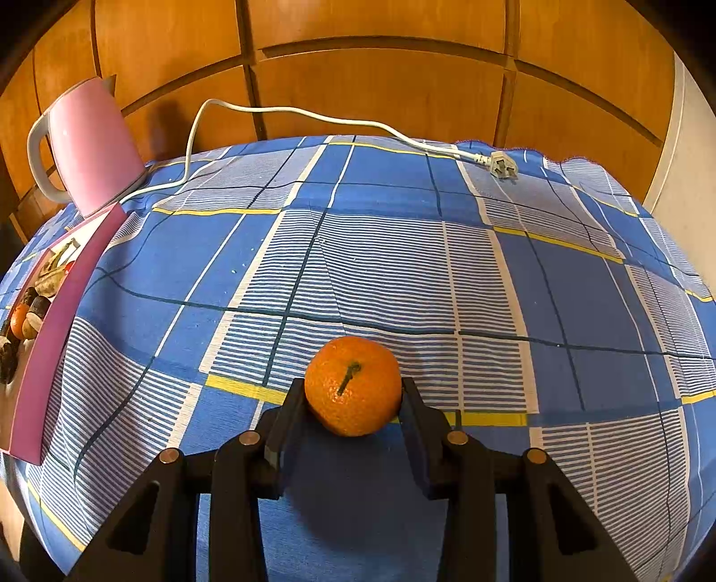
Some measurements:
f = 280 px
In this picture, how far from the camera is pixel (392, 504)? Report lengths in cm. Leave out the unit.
8.9
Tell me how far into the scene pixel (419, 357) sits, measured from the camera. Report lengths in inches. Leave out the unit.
5.2
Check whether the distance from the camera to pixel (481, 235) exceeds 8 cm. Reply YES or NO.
YES
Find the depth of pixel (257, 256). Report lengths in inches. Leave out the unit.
7.2
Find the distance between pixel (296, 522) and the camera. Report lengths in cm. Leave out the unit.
8.4
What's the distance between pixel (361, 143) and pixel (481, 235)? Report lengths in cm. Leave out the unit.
21.2
